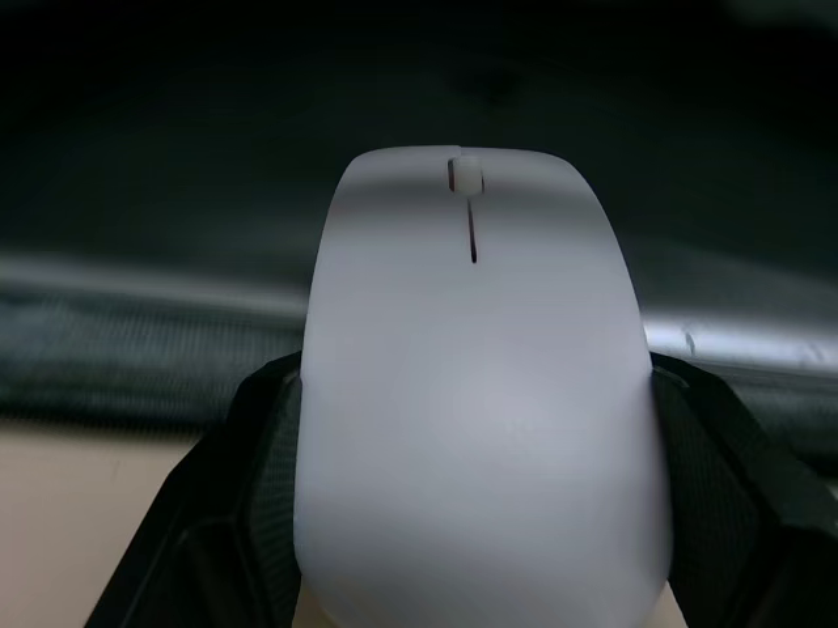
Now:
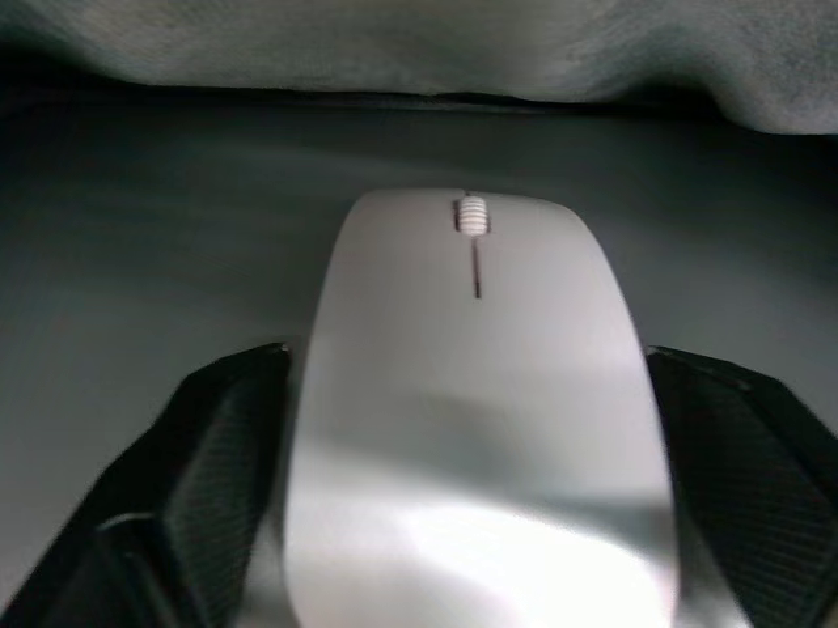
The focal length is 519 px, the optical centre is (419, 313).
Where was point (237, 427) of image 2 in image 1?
on the gripper
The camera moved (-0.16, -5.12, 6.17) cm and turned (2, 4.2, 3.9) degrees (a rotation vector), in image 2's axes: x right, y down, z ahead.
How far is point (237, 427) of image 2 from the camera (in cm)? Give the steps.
Same point in image 1: it moves with the camera, so can't triangulate
Estimated depth ≈ 7.7 cm
